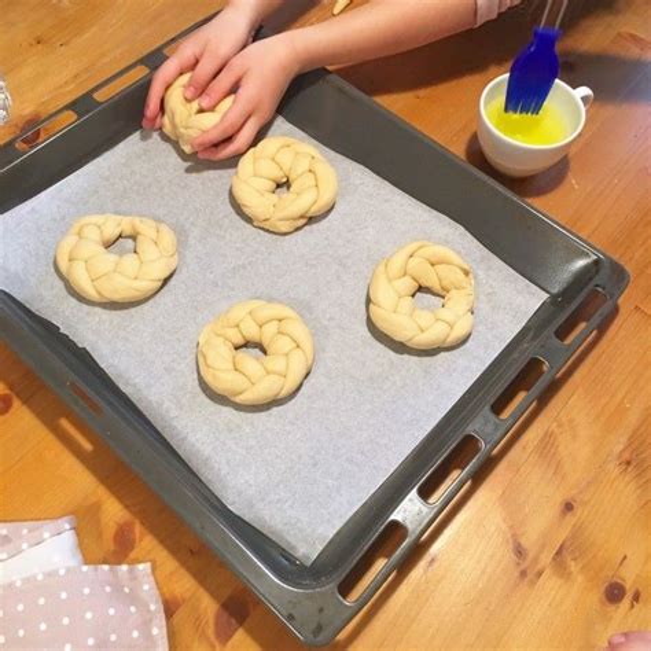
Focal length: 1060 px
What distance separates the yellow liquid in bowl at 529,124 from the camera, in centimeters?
93.6 centimeters
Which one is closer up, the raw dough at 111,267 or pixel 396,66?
The raw dough at 111,267
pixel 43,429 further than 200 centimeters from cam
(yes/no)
No
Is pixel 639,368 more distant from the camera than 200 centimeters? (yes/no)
No
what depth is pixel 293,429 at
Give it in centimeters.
83.1 centimeters
